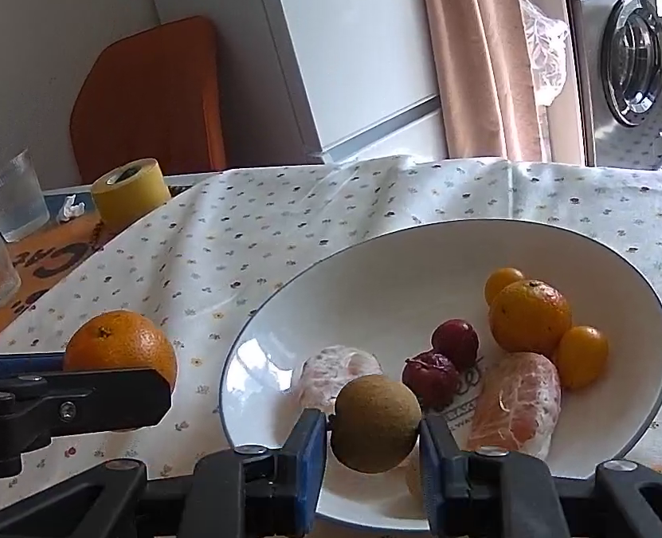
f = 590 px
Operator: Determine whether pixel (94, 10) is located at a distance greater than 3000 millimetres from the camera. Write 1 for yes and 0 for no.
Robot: 0
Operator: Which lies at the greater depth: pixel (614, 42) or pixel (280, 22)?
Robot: Pixel (614, 42)
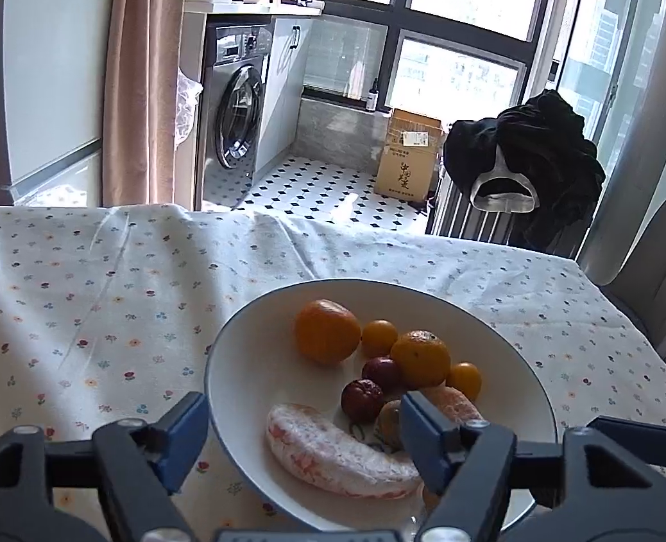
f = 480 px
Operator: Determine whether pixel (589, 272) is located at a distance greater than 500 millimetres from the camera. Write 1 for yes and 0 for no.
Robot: 1
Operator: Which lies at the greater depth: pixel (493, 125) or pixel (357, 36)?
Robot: Pixel (357, 36)
